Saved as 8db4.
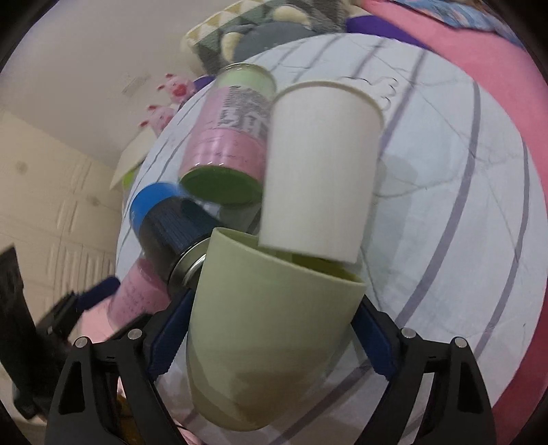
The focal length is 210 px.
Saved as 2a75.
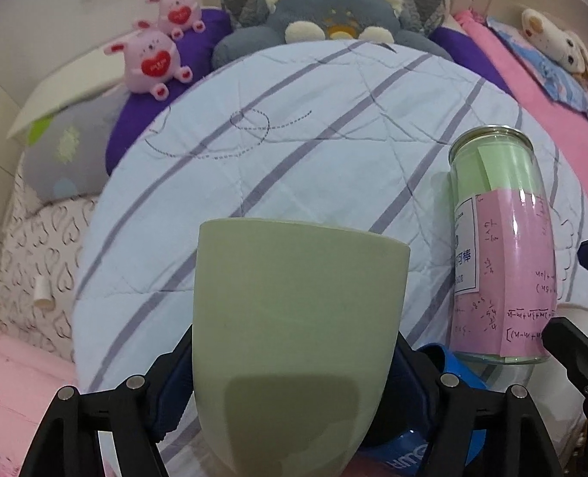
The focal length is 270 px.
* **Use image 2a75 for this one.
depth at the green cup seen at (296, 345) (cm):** 6.7
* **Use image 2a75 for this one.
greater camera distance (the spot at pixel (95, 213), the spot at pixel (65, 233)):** spot at pixel (65, 233)
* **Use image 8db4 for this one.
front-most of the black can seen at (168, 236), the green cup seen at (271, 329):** green cup
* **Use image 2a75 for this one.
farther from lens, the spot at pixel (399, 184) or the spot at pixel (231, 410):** spot at pixel (399, 184)
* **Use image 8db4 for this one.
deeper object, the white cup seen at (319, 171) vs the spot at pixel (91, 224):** spot at pixel (91, 224)
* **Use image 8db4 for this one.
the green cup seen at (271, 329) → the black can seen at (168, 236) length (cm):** 8.9
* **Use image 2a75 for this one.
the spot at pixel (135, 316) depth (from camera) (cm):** 14.0
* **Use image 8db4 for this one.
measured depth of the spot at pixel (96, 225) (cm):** 136.5
